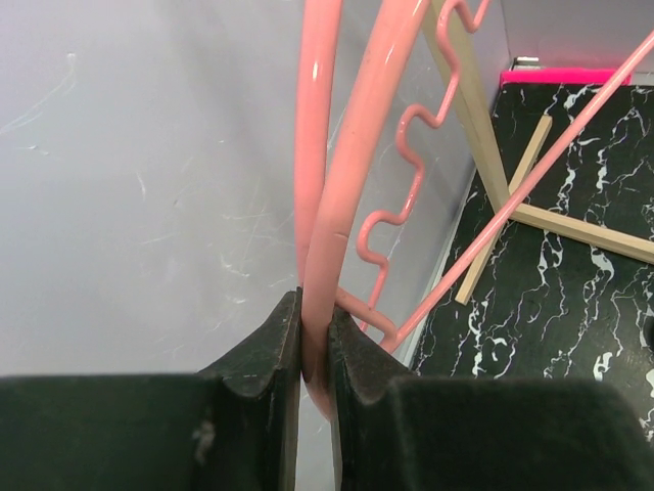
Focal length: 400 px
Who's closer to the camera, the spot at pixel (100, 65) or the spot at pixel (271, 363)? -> spot at pixel (271, 363)
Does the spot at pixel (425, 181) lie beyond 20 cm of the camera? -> yes
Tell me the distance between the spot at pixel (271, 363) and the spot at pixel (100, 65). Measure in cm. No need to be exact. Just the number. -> 16
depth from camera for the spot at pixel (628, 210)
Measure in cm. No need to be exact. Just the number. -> 47
